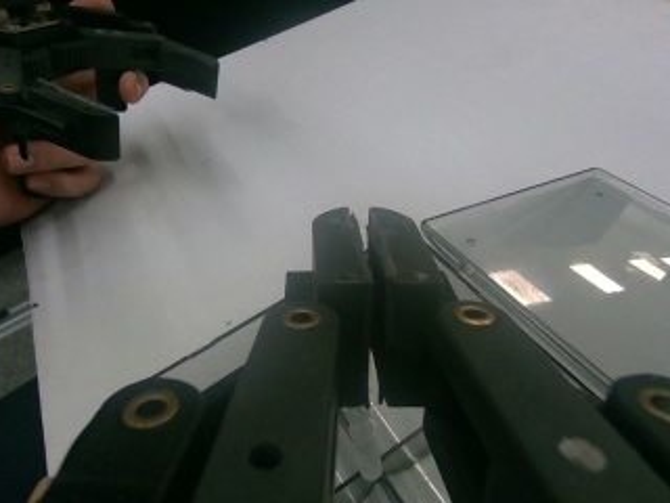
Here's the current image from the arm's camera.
Input: Is the lid located at [606, 273] in front of point [24, 357], as seen from the camera? (yes/no)
Output: yes
Input: Is point [7, 63] in front of point [262, 93], as seen from the camera? (yes/no)
Output: yes
Input: Is point [396, 323] in front of point [627, 208], as seen from the camera? (yes/no)
Output: yes
Input: Compute the depth of point [61, 47] in camera coordinates. Measure in mm. Answer in a sentence.
Output: The depth is 244 mm.
